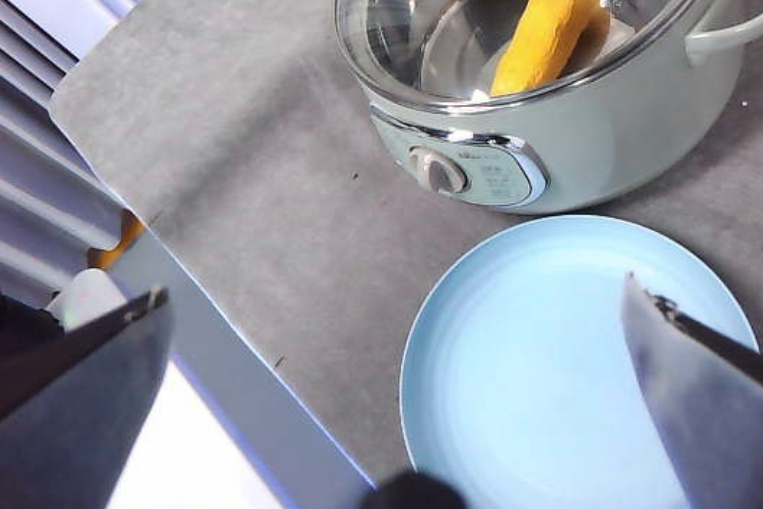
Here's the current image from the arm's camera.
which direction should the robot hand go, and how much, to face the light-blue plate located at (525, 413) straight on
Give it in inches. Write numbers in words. right by three inches; down by eight inches
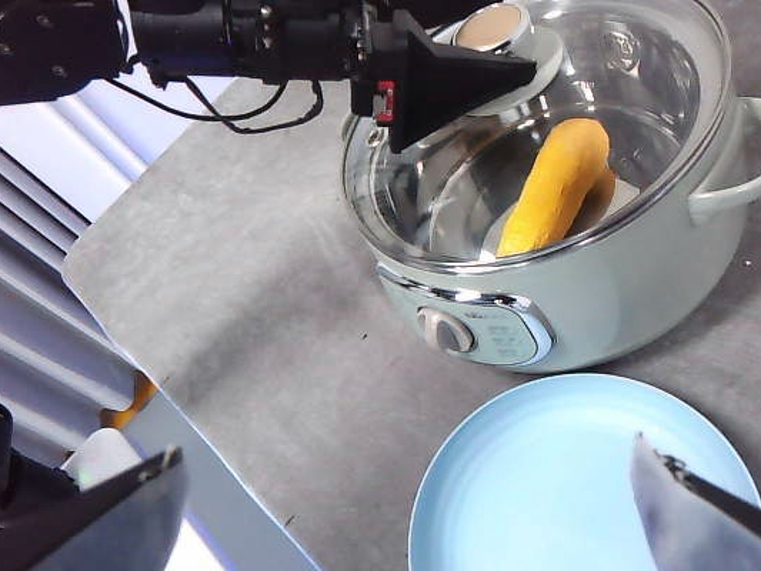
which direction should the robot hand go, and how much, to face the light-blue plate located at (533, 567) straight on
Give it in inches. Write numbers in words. right by three inches; down by eight inches
